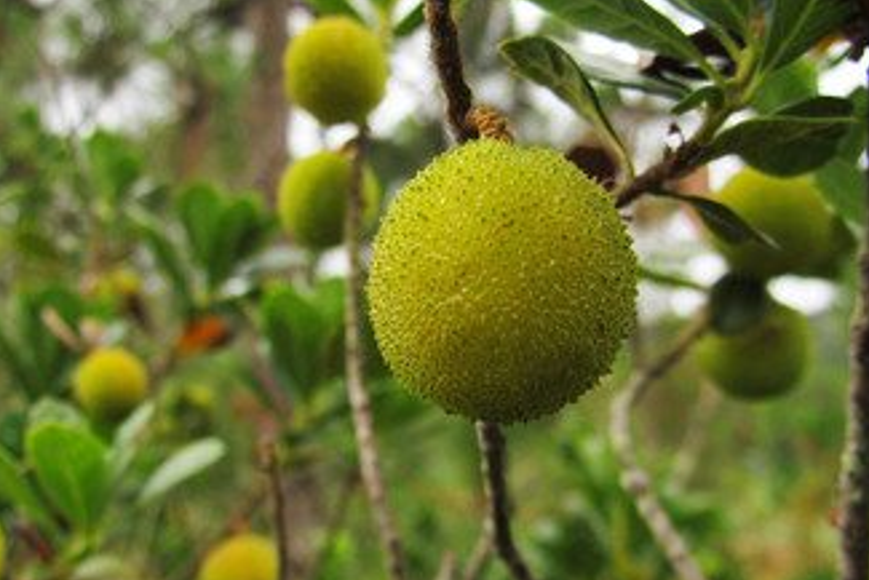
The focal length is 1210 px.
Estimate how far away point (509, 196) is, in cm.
8.7
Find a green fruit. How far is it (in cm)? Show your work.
Location: (501, 281)
Opposite edges: (487, 420), (514, 145)
Apparent size = √((514 − 487)² + (420 − 145)²) = 276 px
True size ≈ 2.0 cm
Distance = focal length × true size ÷ apparent size = 1210 × 2.0 ÷ 276 = 8.8 cm
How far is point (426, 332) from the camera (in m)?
0.09
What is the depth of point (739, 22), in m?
0.10
